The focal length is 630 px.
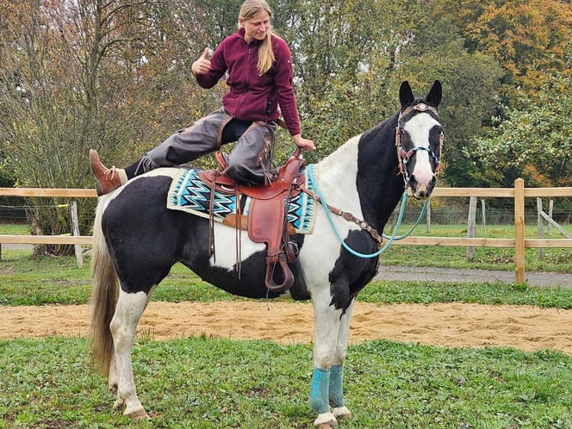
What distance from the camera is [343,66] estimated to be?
64.7 ft

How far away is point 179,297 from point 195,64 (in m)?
5.36

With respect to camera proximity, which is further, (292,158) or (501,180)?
(501,180)

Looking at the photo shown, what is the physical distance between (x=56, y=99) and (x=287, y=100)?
11652mm

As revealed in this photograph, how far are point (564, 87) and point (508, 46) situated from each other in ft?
57.2

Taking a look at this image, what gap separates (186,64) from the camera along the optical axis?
1546cm

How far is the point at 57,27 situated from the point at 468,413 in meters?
13.2

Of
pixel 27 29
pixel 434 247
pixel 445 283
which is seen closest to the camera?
pixel 445 283

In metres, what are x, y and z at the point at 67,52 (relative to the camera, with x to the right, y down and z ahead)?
(-4.93, -3.64, 14.28)

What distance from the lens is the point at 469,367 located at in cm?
543

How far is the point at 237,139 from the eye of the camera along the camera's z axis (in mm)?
4553

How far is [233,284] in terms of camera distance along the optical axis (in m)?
4.36

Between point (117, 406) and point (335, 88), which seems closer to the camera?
point (117, 406)

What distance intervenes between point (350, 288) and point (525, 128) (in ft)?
38.8

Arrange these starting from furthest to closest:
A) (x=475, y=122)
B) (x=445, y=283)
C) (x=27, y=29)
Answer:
(x=475, y=122) → (x=27, y=29) → (x=445, y=283)

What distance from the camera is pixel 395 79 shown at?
59.6ft

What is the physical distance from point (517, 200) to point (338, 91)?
648 cm

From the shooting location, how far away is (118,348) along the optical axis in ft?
14.5

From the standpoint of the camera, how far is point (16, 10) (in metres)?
14.3

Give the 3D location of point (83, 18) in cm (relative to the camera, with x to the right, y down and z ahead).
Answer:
(-461, -447, 1445)

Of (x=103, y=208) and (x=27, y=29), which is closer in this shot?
(x=103, y=208)

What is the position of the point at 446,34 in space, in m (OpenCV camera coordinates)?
(8.44, -9.43, 33.24)

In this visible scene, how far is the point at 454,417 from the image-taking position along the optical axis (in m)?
4.23
